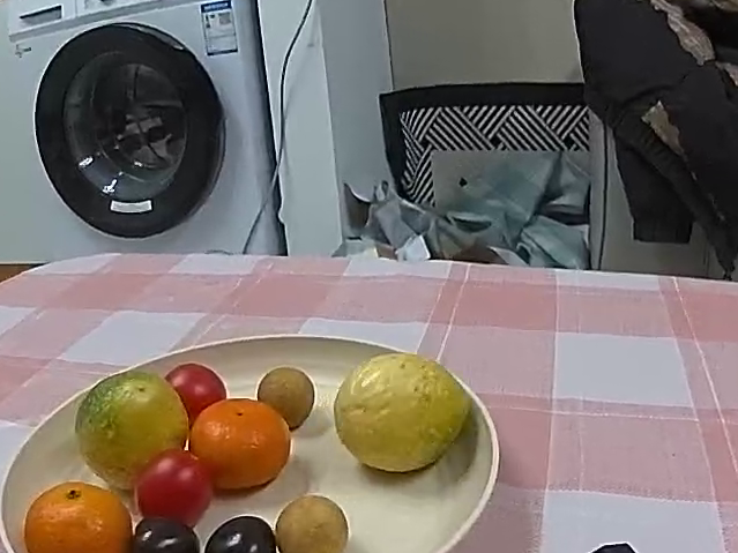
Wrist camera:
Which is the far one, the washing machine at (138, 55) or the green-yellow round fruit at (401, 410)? the washing machine
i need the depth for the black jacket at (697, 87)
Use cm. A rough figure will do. 81 cm
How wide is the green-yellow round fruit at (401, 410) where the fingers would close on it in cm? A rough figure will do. 5 cm
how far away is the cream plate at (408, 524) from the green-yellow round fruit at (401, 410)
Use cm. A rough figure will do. 4 cm
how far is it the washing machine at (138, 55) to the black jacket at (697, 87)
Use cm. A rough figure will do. 106 cm
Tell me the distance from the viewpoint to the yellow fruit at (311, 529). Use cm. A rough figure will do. 23 cm
